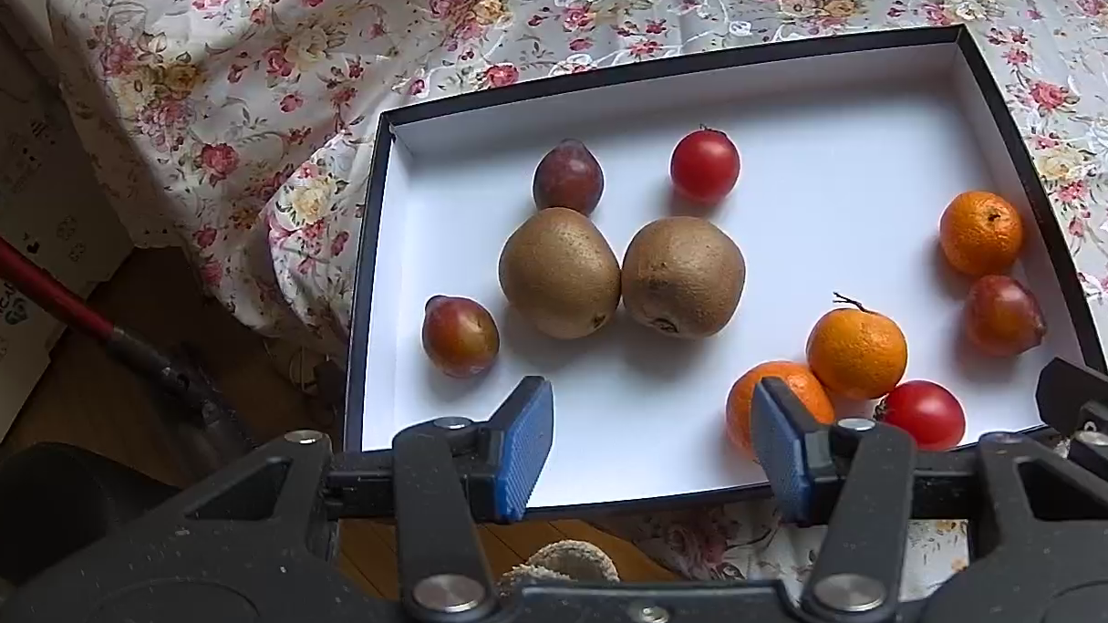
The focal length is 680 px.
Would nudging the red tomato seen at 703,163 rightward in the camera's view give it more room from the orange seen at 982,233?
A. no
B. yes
A
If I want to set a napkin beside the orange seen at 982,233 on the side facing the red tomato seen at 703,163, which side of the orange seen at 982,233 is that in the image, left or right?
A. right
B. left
B
